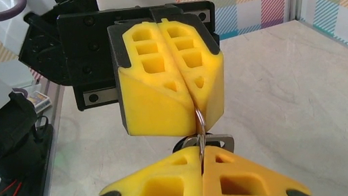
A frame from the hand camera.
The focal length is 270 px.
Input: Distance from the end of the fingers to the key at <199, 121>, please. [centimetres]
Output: roughly 1.6 cm
